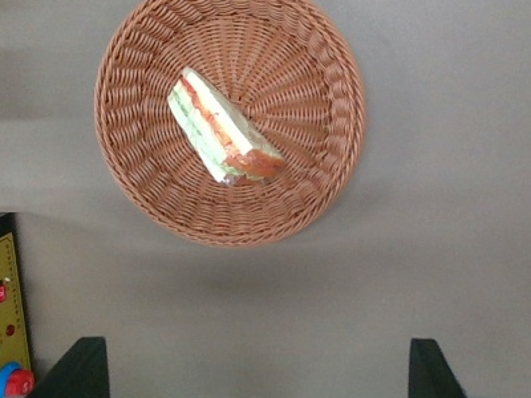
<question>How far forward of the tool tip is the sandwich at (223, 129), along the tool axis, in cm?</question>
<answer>35.5 centimetres.</answer>
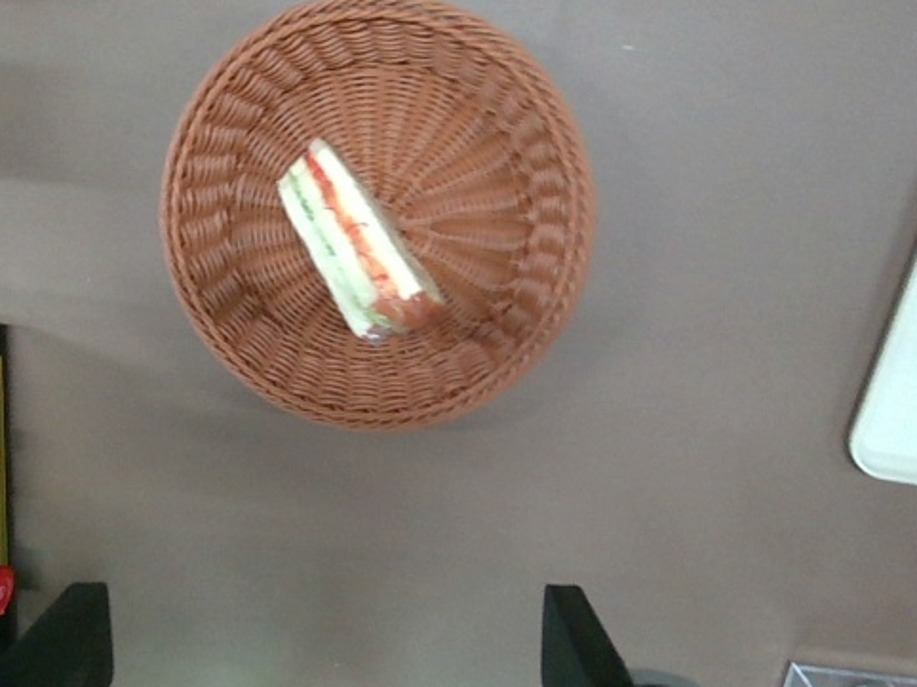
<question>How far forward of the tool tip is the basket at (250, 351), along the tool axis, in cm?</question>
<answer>38.5 centimetres.</answer>
